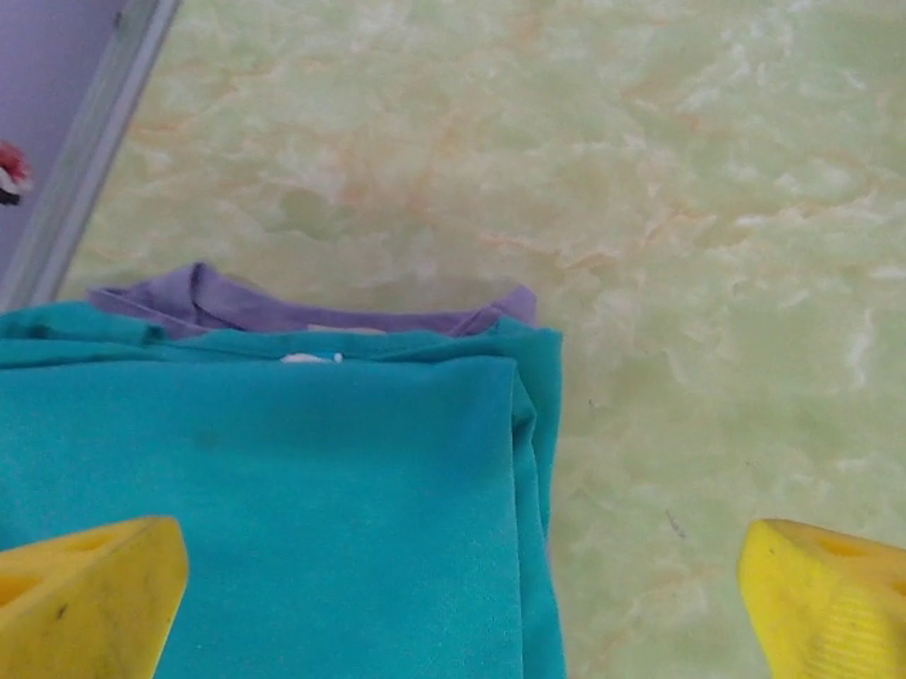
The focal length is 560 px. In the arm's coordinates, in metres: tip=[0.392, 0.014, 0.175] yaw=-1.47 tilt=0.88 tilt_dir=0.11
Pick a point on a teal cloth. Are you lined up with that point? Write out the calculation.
Teal cloth: at (360, 501)
Going straight down, the gripper lands at: (461, 534)
Offset right in the picture ≈ -0.035 m
Offset up in the picture ≈ 0.011 m
Picture right, in the arm's axes = (cos(yaw), sin(yaw)) = (cos(-1.47), sin(-1.47)) = (0.101, -0.995)
Picture up, in the arm's axes = (-sin(yaw), cos(yaw)) = (0.995, 0.101)
Move = offset right * picture right + offset up * picture up = -0.035 * (0.101, -0.995) + 0.011 * (0.995, 0.101) = (0.007, 0.036) m
Target = tip + move = (0.392, 0.014) + (0.007, 0.036) = (0.399, 0.050) m
Distance to move = sqrt(0.007^2 + 0.036^2) = 0.037 m
Lined up (within 0.02 m)? 0.037 >= 0.02, so no
